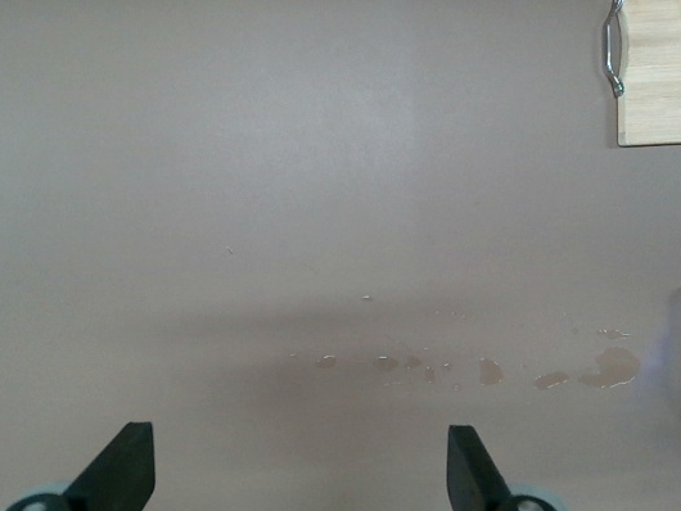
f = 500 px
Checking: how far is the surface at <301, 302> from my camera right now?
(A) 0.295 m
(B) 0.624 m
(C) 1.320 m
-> B
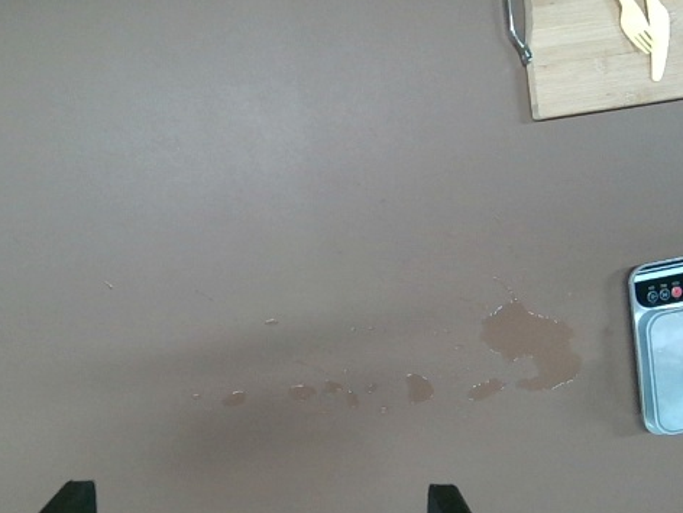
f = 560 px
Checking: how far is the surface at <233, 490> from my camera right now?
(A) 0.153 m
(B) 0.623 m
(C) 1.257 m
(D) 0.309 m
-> B
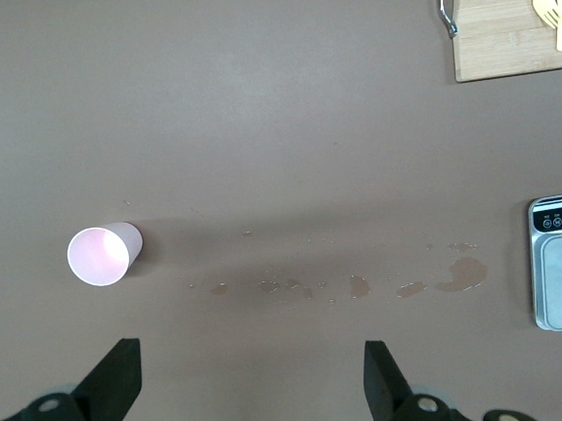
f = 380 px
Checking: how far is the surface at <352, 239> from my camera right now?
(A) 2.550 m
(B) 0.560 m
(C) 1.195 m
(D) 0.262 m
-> B
